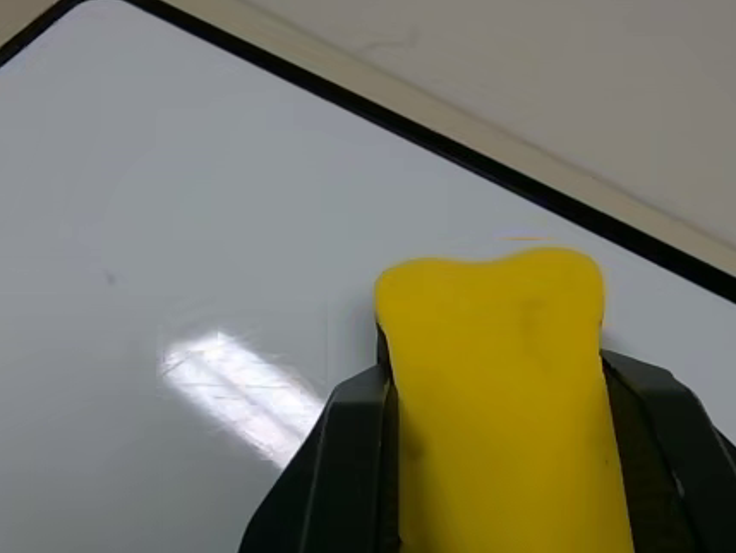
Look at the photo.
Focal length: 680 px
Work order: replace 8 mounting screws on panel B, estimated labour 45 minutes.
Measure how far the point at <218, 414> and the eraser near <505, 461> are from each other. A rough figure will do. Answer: 5 centimeters
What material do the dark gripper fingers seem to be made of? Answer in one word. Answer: Plastic
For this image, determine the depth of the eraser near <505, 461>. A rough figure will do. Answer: 9 centimeters
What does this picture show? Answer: A yellow block-like object sits between dark gripper fingers in front of a glossy white board with a black edge.
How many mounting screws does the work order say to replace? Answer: The work order says to replace 8 mounting screws.
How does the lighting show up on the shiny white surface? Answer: A bright light is reflected as a glaring white streak on it.
